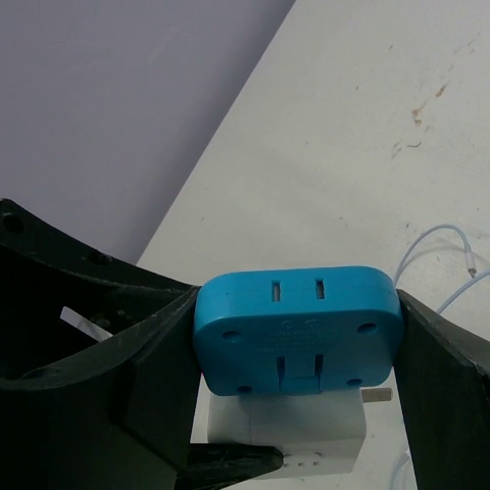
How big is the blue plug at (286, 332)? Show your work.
True size ≈ 6.2 cm
Opposite edges: (194, 337), (403, 326)
Size in the image = √((403 − 194)² + (337 − 326)²) = 209 px
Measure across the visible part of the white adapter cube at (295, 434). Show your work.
True size ≈ 5.7 cm
Opposite edges: (208, 437), (365, 432)
Size in the image = √((365 − 208)² + (437 − 432)²) = 157 px
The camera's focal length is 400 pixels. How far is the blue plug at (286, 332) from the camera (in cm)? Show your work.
Distance = focal length × true size ÷ size in the image = 400 × 6.2 ÷ 209 = 11.9 cm
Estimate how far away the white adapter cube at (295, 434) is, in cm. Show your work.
Distance = focal length × true size ÷ size in the image = 400 × 5.7 ÷ 157 = 14.5 cm
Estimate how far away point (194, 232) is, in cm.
57.2
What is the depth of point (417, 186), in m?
0.410
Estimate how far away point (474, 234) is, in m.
0.367
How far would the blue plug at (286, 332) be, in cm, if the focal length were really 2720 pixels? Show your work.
Distance = focal length × true size ÷ size in the image = 2720 × 6.2 ÷ 209 = 80.7 cm
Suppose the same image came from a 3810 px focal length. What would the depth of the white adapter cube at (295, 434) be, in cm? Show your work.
Distance = focal length × true size ÷ size in the image = 3810 × 5.7 ÷ 157 = 138.3 cm
